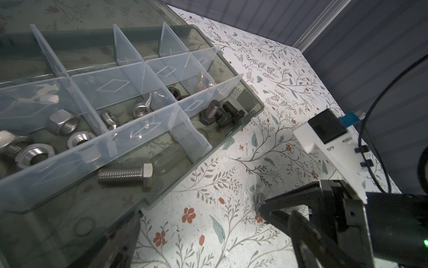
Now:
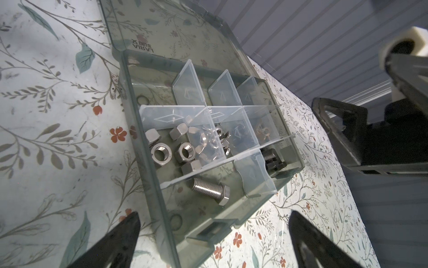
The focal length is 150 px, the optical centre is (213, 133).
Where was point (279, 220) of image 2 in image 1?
[249, 175]
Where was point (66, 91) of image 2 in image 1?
out of view
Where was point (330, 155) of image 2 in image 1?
[313, 85]
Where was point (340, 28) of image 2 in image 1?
out of view
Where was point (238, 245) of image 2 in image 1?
[190, 221]
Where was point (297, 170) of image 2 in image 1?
[253, 114]
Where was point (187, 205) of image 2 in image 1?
[102, 202]
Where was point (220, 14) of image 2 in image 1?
out of view
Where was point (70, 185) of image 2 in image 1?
out of view
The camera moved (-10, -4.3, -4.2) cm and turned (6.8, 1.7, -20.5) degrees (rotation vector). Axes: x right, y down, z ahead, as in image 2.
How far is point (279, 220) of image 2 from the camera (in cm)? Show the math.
Match in image 1: (249, 175)
Lens distortion: small, but non-square pixels can throw off triangulation
Depth by eye: about 27.2 cm
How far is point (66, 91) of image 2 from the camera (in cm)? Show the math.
Match in image 1: out of view, so can't triangulate
Depth by eye: about 14.7 cm
